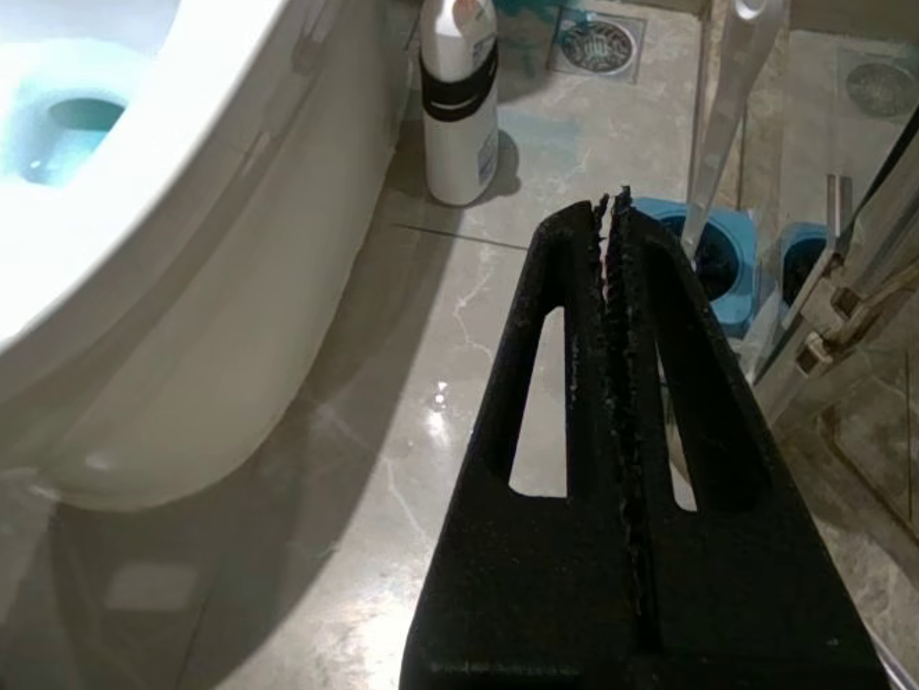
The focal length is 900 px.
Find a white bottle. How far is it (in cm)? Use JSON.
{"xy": [456, 7], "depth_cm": 68.5}
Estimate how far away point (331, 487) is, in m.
0.731
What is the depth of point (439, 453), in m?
0.748
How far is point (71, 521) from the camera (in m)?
0.718
